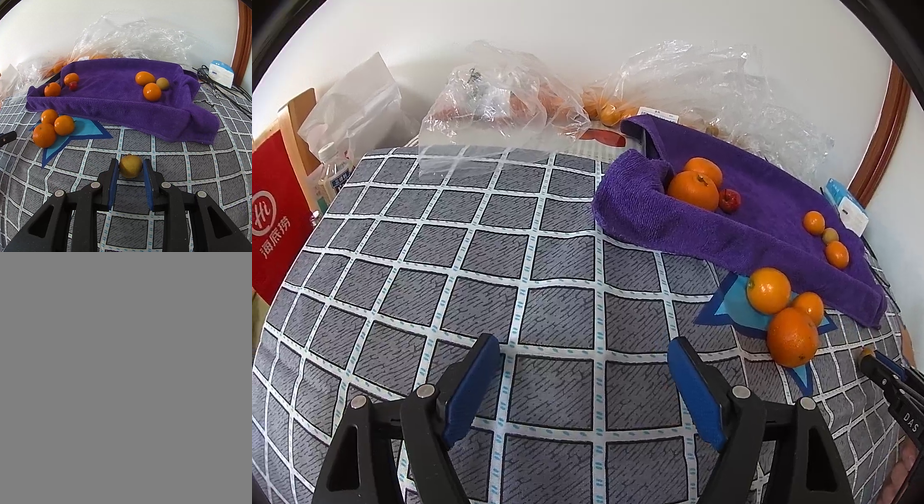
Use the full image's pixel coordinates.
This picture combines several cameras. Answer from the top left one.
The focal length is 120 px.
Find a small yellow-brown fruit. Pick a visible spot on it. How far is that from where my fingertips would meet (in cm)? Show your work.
Where the fingertips would meet: pixel (131, 164), depth ≈ 12.9 cm
Small yellow-brown fruit: pixel (130, 167), depth ≈ 11.3 cm
Forward = object depth - fingertip depth = 11.3 - 12.9 = -1.6 cm
Right of the fingertips ≈ -0.1 cm
Down from the fingertips ≈ -0.2 cm
Total distance = √(forward² + right² + down²) = √((-1.6)² + (-0.1)² + (-0.2)²) = 1.6 cm
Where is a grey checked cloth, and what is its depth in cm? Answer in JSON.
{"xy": [196, 174], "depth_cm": 12.0}
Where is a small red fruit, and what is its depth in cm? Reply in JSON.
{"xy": [73, 85], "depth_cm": 23.1}
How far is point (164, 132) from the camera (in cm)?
14.9
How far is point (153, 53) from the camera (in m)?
0.315
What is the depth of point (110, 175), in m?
0.090
